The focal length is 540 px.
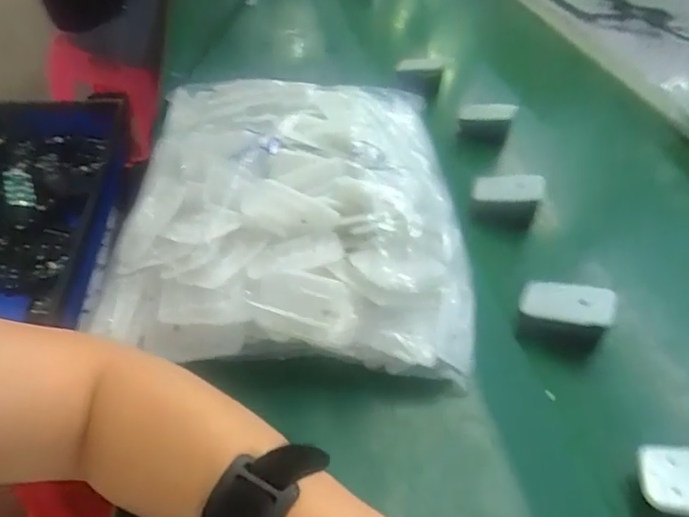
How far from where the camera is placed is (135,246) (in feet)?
1.289

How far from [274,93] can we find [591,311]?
0.318 meters

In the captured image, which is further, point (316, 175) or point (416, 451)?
point (316, 175)

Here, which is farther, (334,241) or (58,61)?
(58,61)

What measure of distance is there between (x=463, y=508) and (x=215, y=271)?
22.0 cm

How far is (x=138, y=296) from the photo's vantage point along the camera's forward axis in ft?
1.242

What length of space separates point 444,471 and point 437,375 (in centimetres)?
7.0

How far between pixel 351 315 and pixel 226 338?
0.085m

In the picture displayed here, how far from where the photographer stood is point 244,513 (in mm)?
237

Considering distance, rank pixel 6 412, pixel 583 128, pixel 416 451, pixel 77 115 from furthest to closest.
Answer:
pixel 583 128 > pixel 77 115 > pixel 416 451 > pixel 6 412

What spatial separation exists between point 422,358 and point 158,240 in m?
0.206

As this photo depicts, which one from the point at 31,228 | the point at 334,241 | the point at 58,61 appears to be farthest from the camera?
the point at 58,61

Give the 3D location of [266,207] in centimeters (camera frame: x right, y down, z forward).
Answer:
(-5.6, -3.7, 39.4)

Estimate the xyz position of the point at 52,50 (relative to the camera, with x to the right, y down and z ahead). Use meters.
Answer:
(-0.729, -0.519, 1.358)

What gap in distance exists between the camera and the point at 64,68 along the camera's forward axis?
1387 mm

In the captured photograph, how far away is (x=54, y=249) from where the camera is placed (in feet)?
2.200

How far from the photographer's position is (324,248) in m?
0.385

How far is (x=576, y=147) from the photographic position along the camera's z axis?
1181 mm

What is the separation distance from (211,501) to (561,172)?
1.157 metres

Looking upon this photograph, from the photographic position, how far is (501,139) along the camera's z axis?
66.3cm

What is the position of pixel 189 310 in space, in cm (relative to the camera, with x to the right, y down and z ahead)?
(-10.4, 3.5, 36.8)

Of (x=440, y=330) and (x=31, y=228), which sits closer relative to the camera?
(x=440, y=330)

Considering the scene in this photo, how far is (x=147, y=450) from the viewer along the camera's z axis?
0.830 ft
